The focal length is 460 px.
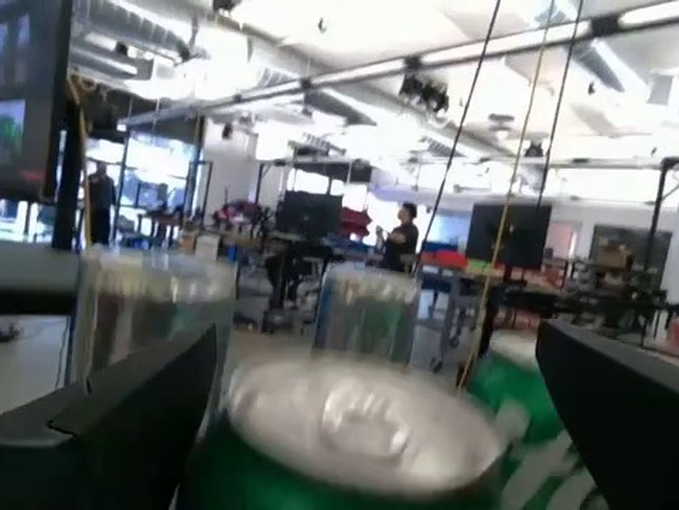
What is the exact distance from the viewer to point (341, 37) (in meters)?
4.441

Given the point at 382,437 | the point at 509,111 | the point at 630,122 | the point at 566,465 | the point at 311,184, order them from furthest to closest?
the point at 311,184 > the point at 509,111 > the point at 630,122 > the point at 566,465 > the point at 382,437

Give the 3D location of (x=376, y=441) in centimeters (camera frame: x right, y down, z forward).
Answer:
(0.6, 3.2, 7.9)

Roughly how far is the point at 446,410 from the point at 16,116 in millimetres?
989

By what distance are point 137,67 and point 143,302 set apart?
5233 mm

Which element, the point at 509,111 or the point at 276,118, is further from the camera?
the point at 276,118

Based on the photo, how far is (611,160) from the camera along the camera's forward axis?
455.4 centimetres

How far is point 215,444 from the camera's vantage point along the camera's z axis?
0.081m

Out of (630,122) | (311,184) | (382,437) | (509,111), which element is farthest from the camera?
(311,184)

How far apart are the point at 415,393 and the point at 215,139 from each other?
219.32 inches

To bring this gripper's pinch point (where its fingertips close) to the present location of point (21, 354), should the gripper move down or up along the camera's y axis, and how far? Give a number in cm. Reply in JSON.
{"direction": "down", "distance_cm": 60.7}

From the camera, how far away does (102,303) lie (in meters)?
0.146

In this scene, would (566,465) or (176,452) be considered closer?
(176,452)

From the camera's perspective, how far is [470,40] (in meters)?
3.986

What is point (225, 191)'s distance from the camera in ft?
17.414

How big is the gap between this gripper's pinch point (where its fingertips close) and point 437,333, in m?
4.229

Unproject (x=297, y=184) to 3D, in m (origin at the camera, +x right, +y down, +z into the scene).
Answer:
(-0.490, -0.818, 5.430)

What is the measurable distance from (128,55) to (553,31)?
151.71 inches

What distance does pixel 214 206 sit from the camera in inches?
207.03

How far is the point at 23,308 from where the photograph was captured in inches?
30.42

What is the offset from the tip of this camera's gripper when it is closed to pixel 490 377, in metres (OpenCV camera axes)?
(0.044, 0.025, 0.056)

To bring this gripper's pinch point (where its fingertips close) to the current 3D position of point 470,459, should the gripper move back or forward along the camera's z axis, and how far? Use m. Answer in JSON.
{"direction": "back", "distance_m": 0.028}

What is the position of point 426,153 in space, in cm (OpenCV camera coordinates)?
(102.3, -119.0, 545.6)

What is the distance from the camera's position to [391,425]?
8.3 cm

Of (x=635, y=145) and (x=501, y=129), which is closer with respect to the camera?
(x=635, y=145)

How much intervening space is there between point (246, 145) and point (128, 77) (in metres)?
1.395

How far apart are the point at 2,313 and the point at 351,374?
869mm
